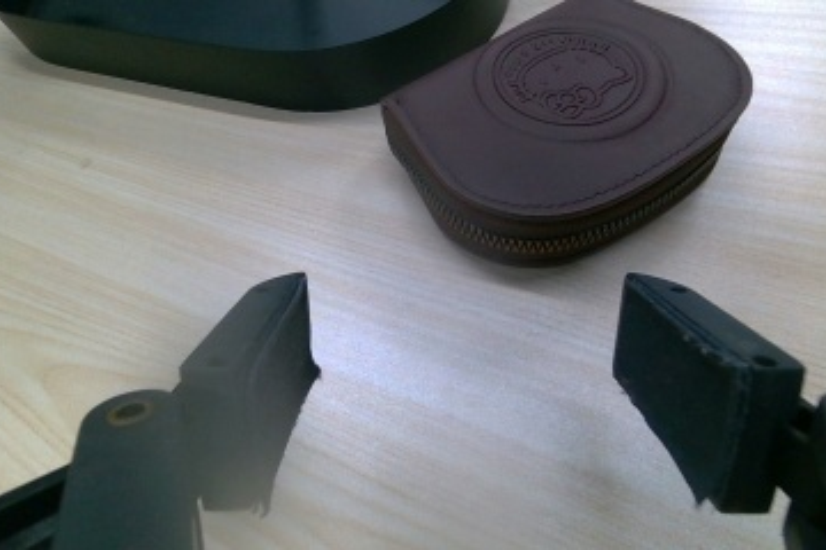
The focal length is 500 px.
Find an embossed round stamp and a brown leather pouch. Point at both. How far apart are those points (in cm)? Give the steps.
Embossed round stamp: at (570, 79), depth ~ 15.8 cm
Brown leather pouch: at (556, 134), depth ~ 14.7 cm
Difference across the image ~ 2.2 cm
Depth difference = 15.8 - 14.7 = 1.1 cm
Straight-line distance = sqrt(difference across the image**2 + depth difference**2) = sqrt(2.2**2 + 1.1**2) = 2.5 cm
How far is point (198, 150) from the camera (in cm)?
20.9
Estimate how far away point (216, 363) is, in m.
0.07
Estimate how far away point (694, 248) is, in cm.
15.1
